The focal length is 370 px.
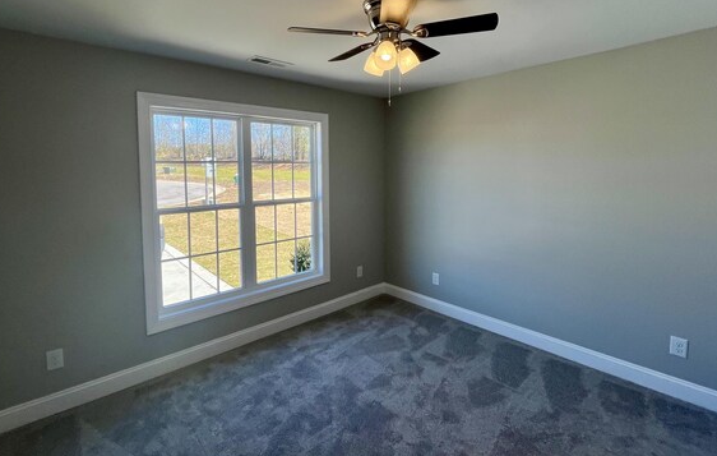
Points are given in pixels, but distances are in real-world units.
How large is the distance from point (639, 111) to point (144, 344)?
401cm

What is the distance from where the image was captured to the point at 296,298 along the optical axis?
12.4 ft

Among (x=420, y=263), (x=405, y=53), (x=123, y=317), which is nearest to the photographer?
(x=405, y=53)

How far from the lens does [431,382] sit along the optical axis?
2723 mm

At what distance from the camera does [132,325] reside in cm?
277

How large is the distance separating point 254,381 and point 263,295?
2.95ft

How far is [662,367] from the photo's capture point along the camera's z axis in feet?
8.34

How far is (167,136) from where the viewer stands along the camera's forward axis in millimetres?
2899

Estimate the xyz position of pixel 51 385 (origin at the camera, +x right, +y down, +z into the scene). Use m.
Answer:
(-2.01, 1.03, 2.46)

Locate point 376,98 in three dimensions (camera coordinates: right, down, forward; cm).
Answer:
(22, -152, 430)

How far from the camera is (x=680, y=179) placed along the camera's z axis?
2.40 meters

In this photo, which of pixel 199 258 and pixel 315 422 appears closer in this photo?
pixel 315 422

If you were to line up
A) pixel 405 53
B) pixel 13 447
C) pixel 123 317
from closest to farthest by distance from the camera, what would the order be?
pixel 405 53 → pixel 13 447 → pixel 123 317

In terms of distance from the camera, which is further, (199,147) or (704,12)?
(199,147)

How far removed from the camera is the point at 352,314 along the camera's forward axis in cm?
400

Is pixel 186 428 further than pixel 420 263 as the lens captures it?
No

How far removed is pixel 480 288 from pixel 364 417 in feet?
6.09

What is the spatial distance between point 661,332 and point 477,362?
1309mm

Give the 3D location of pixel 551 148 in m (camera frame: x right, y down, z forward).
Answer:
(1.63, -0.66, 3.02)

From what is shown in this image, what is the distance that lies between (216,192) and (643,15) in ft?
10.5

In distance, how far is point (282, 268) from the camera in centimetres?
375

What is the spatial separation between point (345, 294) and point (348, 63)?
2.46 m

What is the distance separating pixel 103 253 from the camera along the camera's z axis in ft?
8.56
